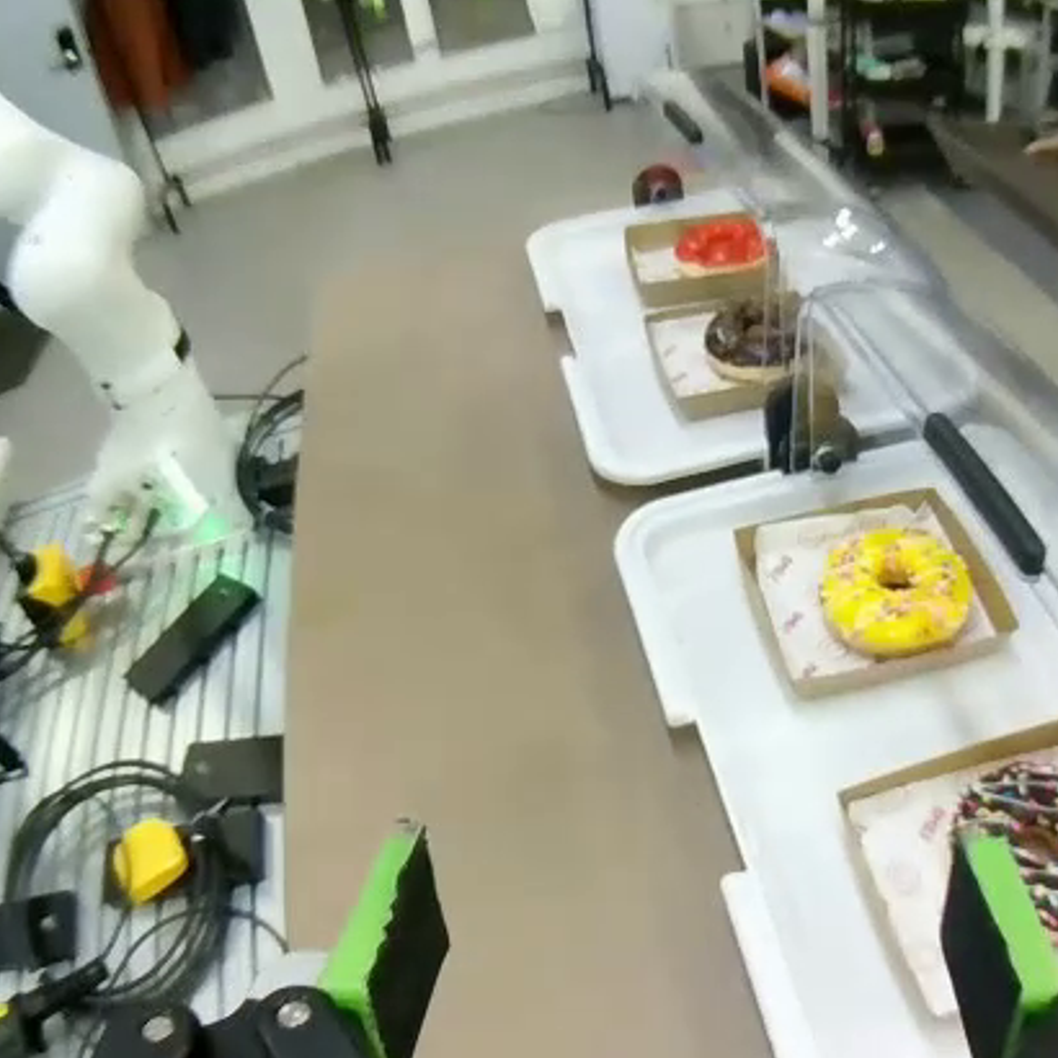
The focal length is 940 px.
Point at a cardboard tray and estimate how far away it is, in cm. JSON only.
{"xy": [829, 685], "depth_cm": 53.3}
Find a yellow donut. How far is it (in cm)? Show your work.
Location: (896, 594)
Endpoints: (821, 593), (971, 593)
Size in the image = 971 - 821 = 150 px
Physical size ≈ 9.1 cm
Depth = focal length * physical size / size in the image = 940 * 9.1 / 150 = 57.0 cm
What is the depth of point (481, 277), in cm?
95.5
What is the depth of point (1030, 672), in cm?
53.1
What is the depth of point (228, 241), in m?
3.40
